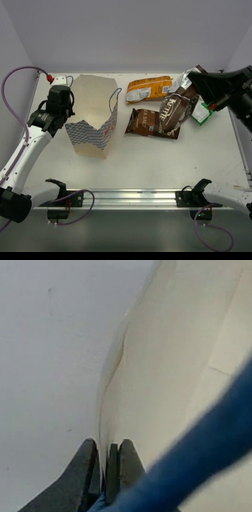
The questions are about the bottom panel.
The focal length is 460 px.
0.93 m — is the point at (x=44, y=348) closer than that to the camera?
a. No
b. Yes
b
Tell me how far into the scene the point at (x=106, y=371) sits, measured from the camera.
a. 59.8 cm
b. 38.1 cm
b
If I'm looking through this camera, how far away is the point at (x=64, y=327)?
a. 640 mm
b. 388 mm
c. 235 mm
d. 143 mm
b
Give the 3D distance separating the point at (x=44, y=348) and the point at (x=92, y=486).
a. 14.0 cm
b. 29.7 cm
b
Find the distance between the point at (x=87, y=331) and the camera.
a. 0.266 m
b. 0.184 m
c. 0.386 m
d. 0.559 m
c
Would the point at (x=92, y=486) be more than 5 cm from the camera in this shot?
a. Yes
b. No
a
